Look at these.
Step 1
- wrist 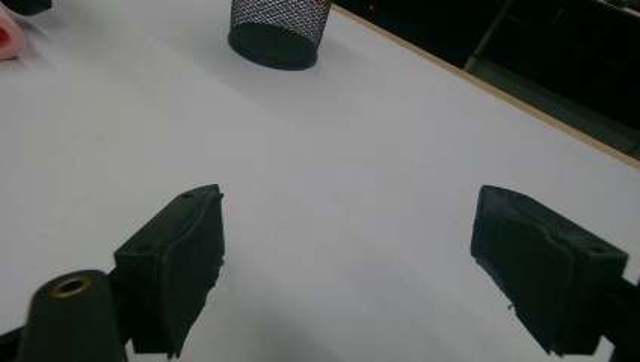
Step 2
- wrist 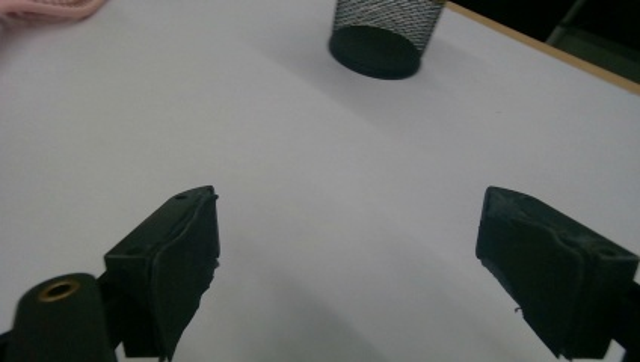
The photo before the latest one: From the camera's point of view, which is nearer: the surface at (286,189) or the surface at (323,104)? The surface at (286,189).
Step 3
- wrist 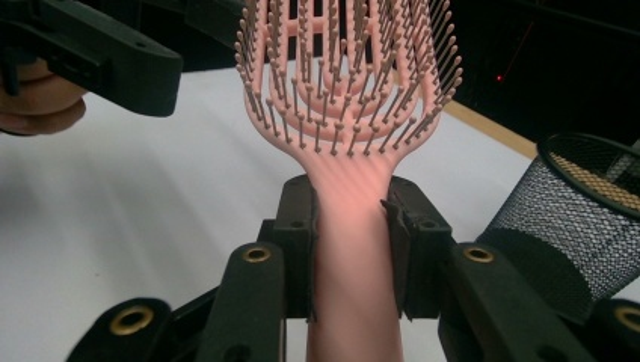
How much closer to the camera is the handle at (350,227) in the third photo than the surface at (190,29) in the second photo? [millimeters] 180 millimeters.
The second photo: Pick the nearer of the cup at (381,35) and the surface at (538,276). The surface at (538,276).
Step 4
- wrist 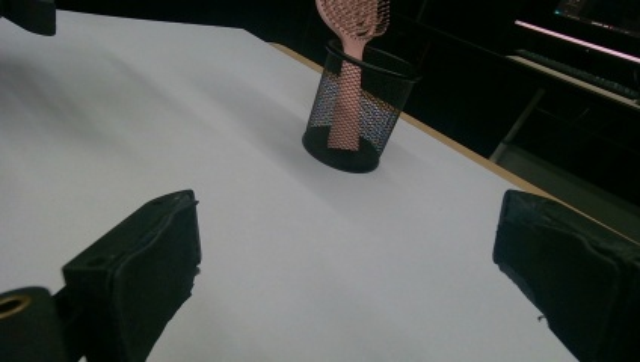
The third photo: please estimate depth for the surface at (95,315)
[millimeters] 175 millimeters.
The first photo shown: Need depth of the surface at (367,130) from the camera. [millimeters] 248 millimeters.
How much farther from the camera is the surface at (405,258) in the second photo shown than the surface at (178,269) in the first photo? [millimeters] 90 millimeters.
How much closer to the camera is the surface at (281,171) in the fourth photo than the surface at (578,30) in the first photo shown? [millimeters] 1032 millimeters.
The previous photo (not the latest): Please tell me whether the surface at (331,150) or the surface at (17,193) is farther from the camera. The surface at (17,193).
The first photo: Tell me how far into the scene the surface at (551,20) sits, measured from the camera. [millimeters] 1338 millimeters.
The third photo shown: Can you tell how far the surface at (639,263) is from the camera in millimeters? 175 millimeters.
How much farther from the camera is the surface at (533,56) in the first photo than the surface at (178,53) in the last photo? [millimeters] 991 millimeters.
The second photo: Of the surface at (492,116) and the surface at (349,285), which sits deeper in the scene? The surface at (492,116).
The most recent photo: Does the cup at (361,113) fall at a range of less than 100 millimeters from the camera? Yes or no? No.
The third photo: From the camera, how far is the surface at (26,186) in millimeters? 236 millimeters.
